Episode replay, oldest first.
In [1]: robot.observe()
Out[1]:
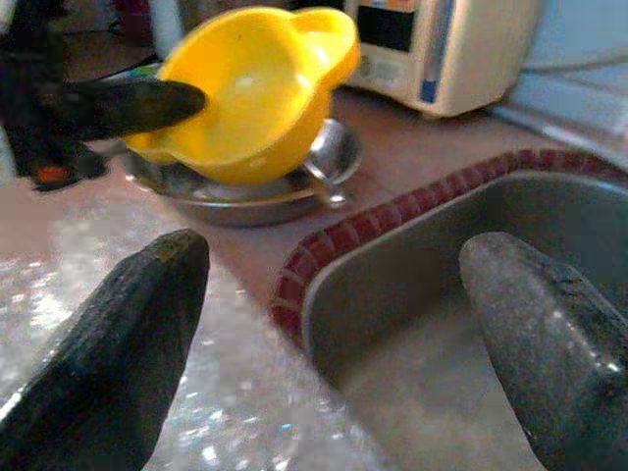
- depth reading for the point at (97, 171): 21.2 centimeters
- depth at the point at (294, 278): 22.7 centimeters
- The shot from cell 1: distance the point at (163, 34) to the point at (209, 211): 42.1 centimeters
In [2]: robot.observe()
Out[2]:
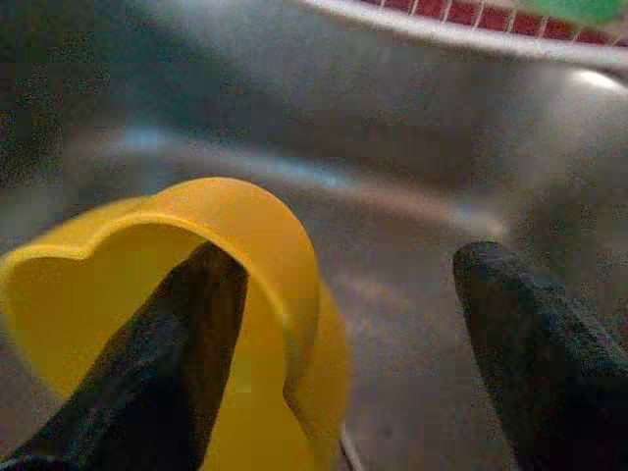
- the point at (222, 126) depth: 29.6 centimeters
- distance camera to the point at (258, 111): 28.0 centimeters
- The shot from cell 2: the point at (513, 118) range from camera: 23.6 centimeters
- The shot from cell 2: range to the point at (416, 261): 30.1 centimeters
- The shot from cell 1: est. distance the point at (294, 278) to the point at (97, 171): 12.2 centimeters
